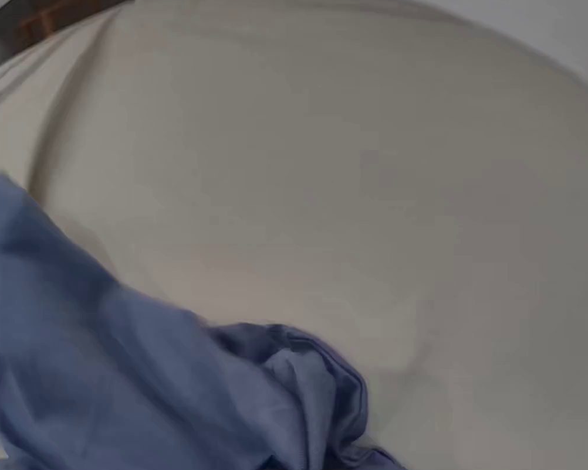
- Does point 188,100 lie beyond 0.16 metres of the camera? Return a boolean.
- true
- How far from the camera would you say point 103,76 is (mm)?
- I'd estimate 374 millimetres.
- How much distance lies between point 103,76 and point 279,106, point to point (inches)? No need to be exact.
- Roughly 11 inches.
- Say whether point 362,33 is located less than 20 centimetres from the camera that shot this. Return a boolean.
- false
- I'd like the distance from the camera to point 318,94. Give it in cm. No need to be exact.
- About 29 centimetres.
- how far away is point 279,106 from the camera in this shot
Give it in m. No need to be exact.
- Maybe 0.27 metres.
